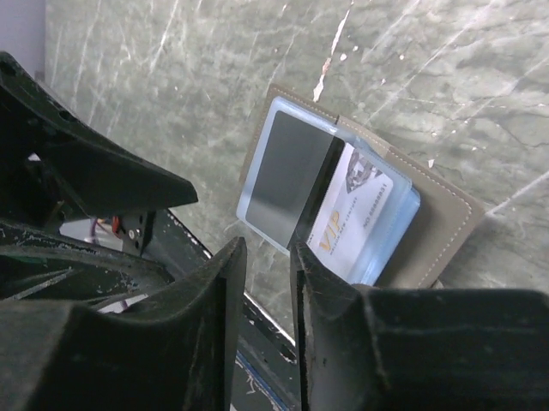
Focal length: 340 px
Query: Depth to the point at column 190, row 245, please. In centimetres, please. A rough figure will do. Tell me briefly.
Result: The distance from the camera to the point at column 190, row 245 is 33 cm.
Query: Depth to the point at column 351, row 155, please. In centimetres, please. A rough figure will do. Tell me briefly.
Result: The distance from the camera to the point at column 351, row 155 is 19 cm.
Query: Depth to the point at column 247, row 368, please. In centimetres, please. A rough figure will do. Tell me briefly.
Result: The distance from the camera to the point at column 247, row 368 is 30 cm.
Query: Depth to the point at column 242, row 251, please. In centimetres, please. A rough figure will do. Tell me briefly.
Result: The distance from the camera to the point at column 242, row 251 is 14 cm.
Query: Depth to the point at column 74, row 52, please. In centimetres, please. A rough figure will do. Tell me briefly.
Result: The distance from the camera to the point at column 74, row 52 is 45 cm.
